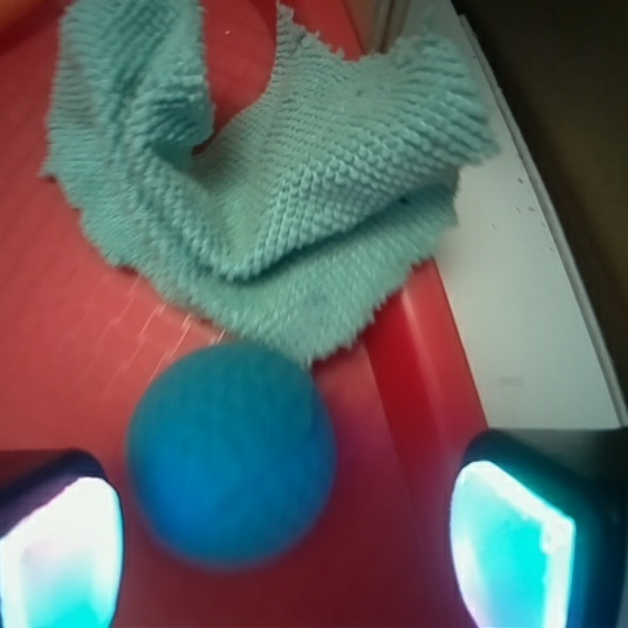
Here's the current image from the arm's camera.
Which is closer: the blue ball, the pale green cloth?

The blue ball sits closer.

